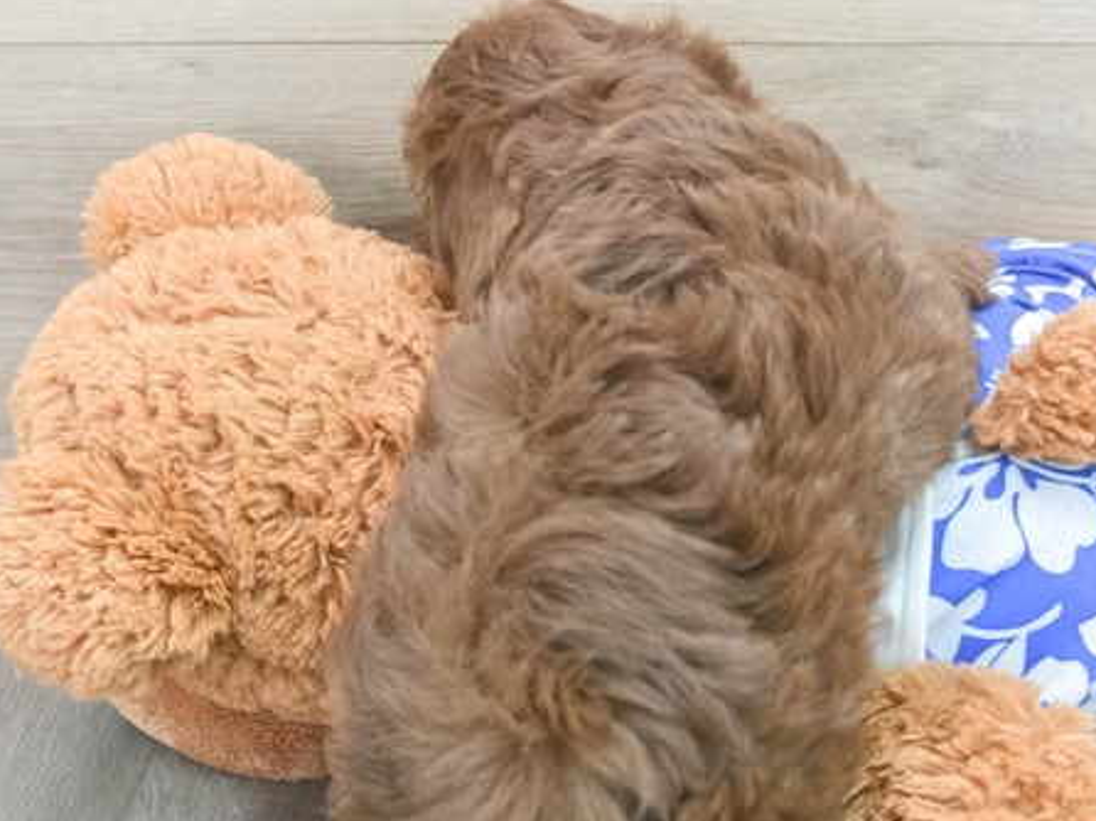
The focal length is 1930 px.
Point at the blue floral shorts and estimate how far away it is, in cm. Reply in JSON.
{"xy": [1057, 524], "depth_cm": 52.4}
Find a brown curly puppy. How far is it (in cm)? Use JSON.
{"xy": [625, 539], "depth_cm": 43.5}
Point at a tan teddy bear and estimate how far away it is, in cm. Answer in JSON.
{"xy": [962, 775], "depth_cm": 48.2}
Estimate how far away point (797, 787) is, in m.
0.449
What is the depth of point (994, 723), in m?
0.489
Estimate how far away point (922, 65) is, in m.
0.618
